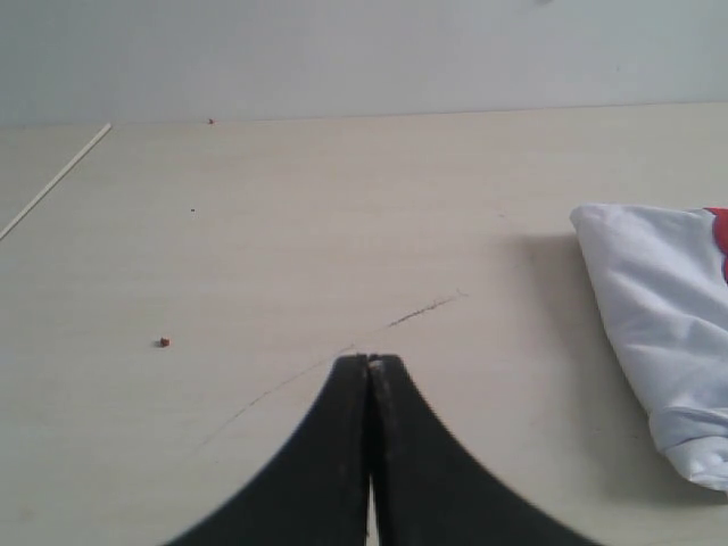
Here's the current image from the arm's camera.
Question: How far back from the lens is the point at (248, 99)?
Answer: About 66.2 cm.

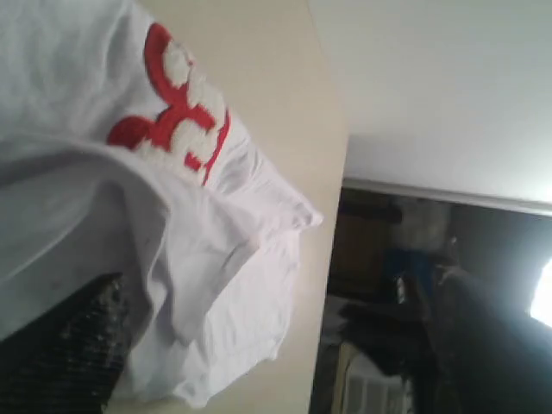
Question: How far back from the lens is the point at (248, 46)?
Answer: About 39.1 cm.

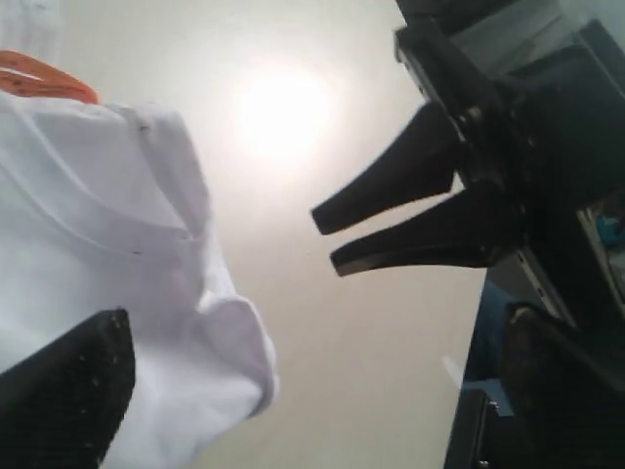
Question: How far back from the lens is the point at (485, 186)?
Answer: About 18.4 cm.

